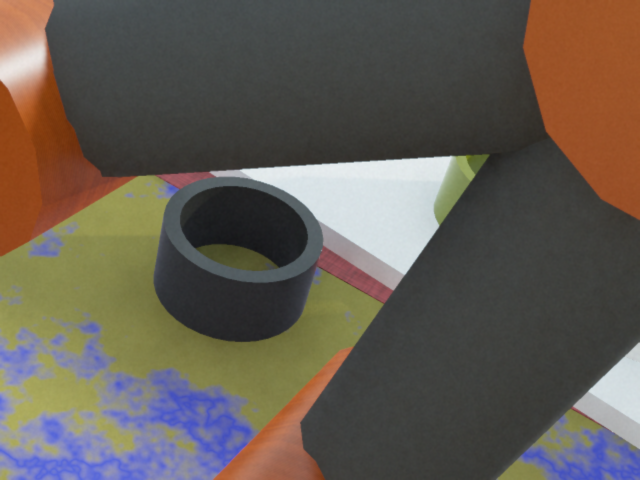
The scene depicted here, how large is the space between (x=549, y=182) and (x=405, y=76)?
0.140ft

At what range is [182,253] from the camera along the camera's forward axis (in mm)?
549

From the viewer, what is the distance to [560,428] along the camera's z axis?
0.581 m

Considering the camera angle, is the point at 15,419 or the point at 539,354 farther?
the point at 15,419

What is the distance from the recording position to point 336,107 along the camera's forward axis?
0.251 m

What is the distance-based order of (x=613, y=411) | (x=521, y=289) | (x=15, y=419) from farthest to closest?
(x=613, y=411), (x=15, y=419), (x=521, y=289)

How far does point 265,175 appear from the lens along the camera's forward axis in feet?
2.210

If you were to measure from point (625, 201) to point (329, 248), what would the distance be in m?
0.450

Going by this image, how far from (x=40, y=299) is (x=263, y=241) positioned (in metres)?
0.144

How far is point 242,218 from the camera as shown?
62.3cm

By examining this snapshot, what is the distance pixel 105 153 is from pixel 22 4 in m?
0.053

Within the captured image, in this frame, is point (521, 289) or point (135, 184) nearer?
point (521, 289)

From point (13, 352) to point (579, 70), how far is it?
406 millimetres

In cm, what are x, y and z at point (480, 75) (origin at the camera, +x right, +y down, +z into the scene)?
(3.7, -3.8, 22.6)

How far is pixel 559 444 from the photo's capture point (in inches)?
22.47

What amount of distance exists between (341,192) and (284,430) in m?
0.341

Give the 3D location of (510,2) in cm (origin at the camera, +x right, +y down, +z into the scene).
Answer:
(4.2, -5.2, 21.7)

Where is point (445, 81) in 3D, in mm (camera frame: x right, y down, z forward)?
(29, -37, 231)

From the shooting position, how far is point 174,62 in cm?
27.2

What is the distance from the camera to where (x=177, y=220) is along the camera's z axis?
0.569 metres

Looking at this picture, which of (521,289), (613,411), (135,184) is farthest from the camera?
(135,184)

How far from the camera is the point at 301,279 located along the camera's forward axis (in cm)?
56.4
